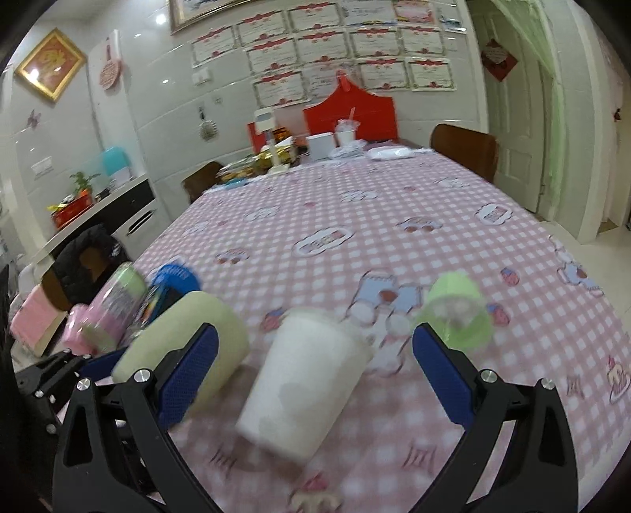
As seen in the photo, which lies farther from the camera: the spot at (371, 236) or the spot at (392, 258)?
That would be the spot at (371, 236).
Estimate the depth separation of the spot at (284, 272) relative to the spot at (403, 437). Answer in millimeters.
Depth difference is 191 mm.
Distance between the spot at (384, 193) and the spot at (469, 228) please
Answer in millimeters.
Close to 202 mm.
Which is further into the scene, the spot at (469, 228) or the spot at (231, 386)?
The spot at (469, 228) is further away.
